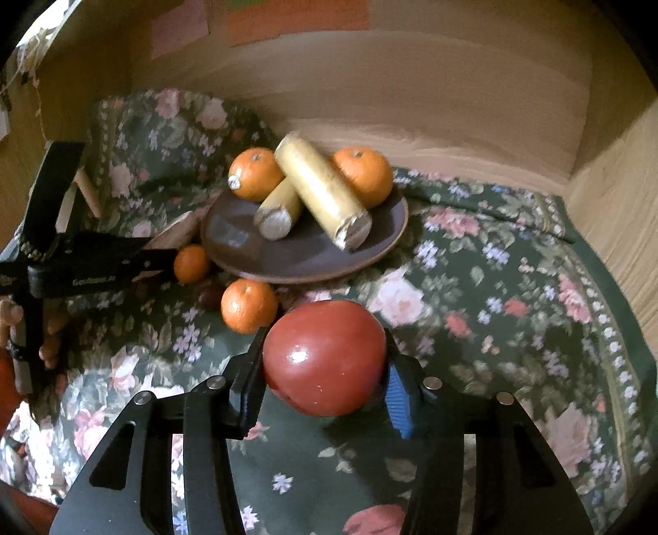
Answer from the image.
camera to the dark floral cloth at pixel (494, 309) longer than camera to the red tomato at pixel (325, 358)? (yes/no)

Yes

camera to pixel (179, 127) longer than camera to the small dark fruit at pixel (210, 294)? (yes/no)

Yes

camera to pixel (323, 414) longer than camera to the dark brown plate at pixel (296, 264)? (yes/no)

No

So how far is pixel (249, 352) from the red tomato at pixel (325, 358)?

3.2 centimetres

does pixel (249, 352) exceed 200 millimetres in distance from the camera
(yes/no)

No

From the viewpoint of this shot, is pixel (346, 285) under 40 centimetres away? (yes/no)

Yes

